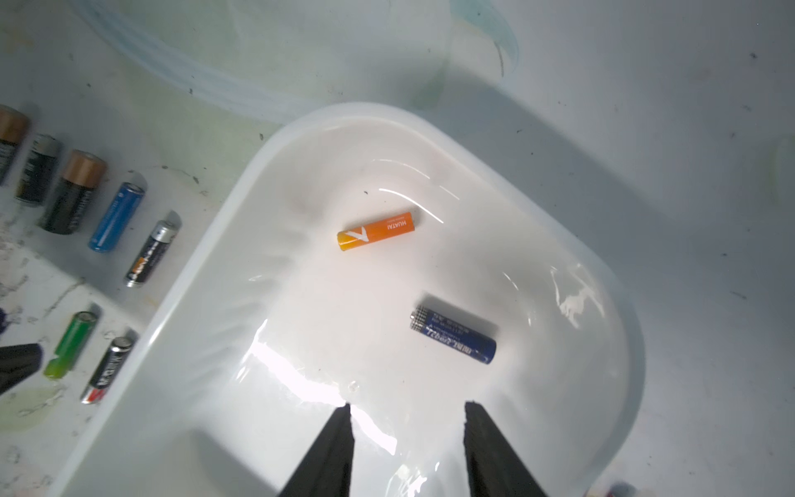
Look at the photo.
How far is the navy battery at pixel (454,335) displaced sideways from the gripper fingers, in centimeters?
right 3.0 cm
From the tips of the fingers, how far forward along the approach axis is the orange battery at pixel (376,232), in centimeters?
8.1 cm
Left or right of the gripper: the orange battery at pixel (376,232)?
left
